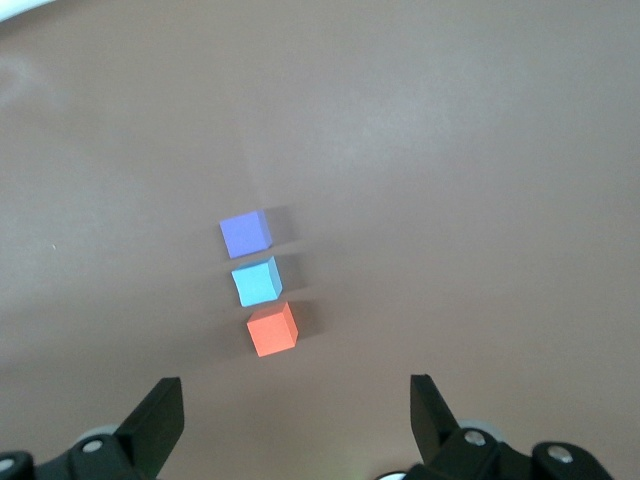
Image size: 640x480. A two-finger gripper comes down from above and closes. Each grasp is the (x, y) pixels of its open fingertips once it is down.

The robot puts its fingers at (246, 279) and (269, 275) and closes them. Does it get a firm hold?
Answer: No

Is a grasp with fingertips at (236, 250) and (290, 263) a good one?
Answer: No

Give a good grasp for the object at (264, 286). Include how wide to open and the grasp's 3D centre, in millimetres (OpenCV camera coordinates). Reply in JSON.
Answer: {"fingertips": [[254, 255], [263, 304]], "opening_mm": 84, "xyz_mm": [-104, 63, 634]}

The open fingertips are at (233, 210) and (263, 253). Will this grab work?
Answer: Yes

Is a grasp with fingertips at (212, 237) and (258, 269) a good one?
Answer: No

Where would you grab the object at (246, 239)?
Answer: [[238, 208], [258, 255]]

